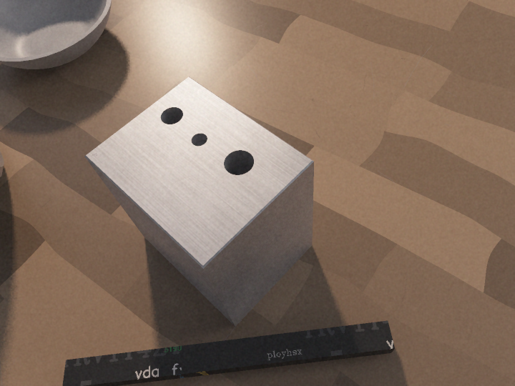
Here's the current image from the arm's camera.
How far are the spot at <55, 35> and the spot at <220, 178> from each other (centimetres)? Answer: 21.9
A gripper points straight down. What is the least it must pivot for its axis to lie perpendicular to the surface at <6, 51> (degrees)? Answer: 43
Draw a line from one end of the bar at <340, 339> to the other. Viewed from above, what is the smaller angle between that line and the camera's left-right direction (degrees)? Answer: 5
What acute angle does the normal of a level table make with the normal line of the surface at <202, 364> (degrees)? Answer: 0
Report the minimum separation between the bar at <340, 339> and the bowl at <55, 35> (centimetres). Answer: 16.9
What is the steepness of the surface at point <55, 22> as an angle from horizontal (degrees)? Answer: 0
